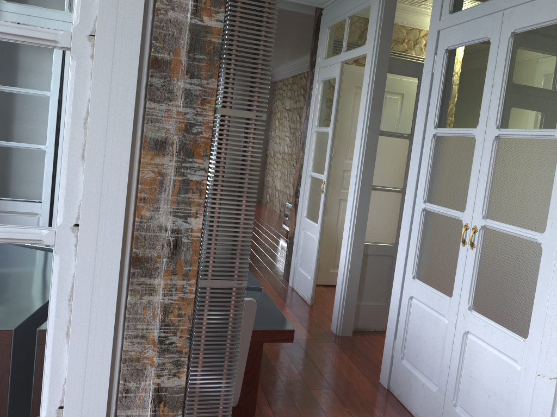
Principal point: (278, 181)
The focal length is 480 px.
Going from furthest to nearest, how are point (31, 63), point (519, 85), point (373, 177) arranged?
1. point (373, 177)
2. point (519, 85)
3. point (31, 63)

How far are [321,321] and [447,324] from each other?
1.62m

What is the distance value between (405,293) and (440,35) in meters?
1.53

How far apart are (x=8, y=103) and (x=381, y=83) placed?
295cm

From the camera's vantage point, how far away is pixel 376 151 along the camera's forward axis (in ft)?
11.9

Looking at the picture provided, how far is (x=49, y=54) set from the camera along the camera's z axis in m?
1.03

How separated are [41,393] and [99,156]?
1.86 ft

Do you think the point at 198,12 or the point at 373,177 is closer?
the point at 198,12

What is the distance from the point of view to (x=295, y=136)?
920 centimetres

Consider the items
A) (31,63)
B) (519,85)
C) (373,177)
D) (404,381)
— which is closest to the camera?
(31,63)

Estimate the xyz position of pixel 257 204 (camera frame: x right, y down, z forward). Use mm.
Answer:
(-475, 518, 10657)

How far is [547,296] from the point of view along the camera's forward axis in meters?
1.91

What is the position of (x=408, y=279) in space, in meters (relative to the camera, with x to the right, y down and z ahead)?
(0.77, 0.58, 2.86)

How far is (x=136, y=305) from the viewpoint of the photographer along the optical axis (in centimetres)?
110

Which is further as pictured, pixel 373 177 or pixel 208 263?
pixel 373 177

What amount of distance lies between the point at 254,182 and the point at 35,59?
54 cm

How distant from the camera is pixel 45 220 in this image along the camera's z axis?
3.50 feet

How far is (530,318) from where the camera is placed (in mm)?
2002

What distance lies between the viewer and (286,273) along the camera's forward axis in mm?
5086

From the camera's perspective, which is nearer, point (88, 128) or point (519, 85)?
point (88, 128)

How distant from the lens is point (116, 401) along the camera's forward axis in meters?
1.16

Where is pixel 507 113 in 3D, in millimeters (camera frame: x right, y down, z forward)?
(1061, -315, 2228)

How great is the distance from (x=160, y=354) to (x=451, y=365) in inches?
70.9
